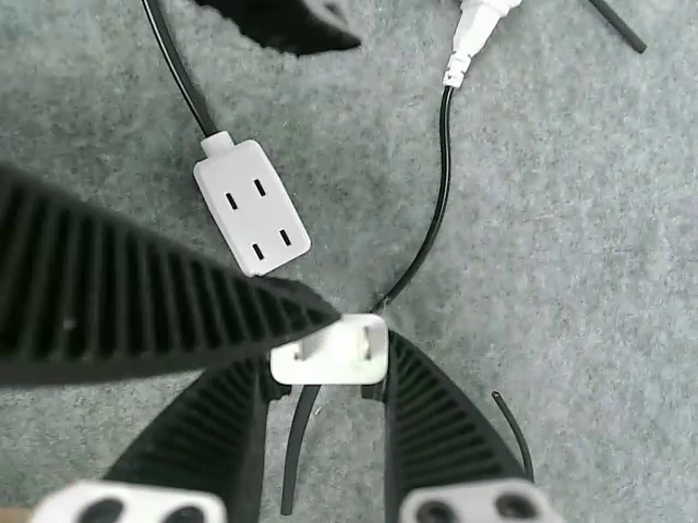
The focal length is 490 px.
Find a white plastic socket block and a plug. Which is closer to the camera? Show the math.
White plastic socket block: at (345, 353), depth ≈ 10.7 cm
Plug: at (248, 201), depth ≈ 19.0 cm
Depths: 10.7 < 19.0
Closer: white plastic socket block
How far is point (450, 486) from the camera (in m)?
0.074
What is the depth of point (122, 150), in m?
0.193
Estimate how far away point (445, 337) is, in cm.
24.6
